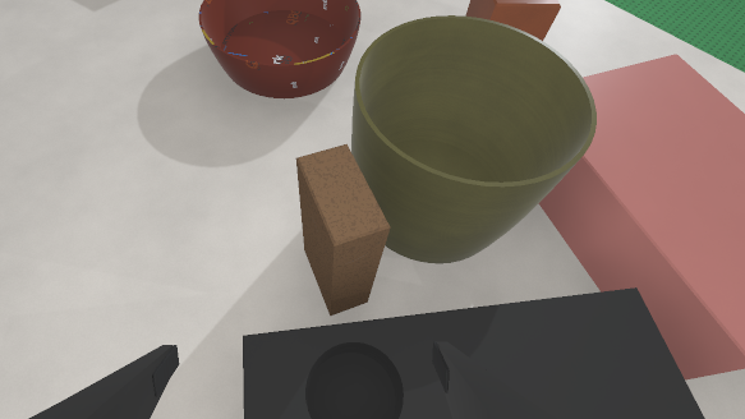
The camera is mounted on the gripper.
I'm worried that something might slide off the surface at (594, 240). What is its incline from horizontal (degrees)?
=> about 90°
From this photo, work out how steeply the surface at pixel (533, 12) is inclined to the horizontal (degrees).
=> about 87°
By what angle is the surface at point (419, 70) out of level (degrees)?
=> about 88°
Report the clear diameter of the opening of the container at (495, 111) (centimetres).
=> about 9.8 centimeters
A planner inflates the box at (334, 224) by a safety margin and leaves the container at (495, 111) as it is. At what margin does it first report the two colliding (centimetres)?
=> about 1.1 centimeters
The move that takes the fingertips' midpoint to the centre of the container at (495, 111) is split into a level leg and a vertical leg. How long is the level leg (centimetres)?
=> about 12.8 centimeters
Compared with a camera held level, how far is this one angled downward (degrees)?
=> about 57°
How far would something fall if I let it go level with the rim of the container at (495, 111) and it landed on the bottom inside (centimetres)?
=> about 7.9 centimeters
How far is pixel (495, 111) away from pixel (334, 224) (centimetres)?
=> about 14.3 centimeters
